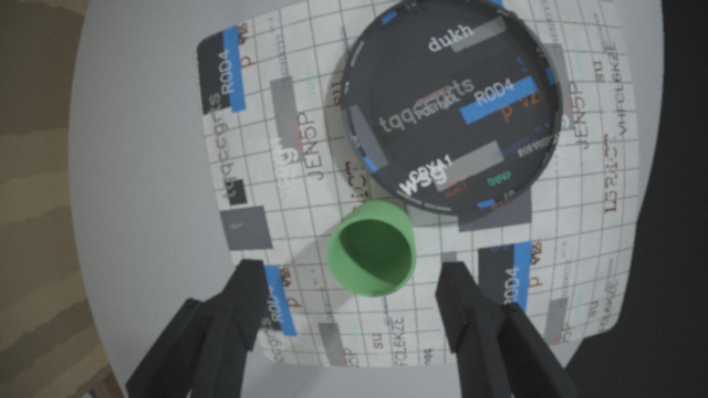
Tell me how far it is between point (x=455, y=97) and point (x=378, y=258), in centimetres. 12.3 cm
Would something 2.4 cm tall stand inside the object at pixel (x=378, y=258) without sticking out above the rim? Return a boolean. true
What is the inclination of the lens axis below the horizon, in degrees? 74°
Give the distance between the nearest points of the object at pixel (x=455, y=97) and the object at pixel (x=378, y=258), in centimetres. 0.5 cm
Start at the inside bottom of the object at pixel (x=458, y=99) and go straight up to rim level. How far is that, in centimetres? 1.0 cm
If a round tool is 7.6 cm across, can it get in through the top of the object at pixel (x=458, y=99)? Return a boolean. true
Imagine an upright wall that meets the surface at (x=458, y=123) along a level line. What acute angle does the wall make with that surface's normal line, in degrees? 0°
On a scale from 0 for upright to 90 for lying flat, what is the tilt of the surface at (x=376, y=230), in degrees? 90°
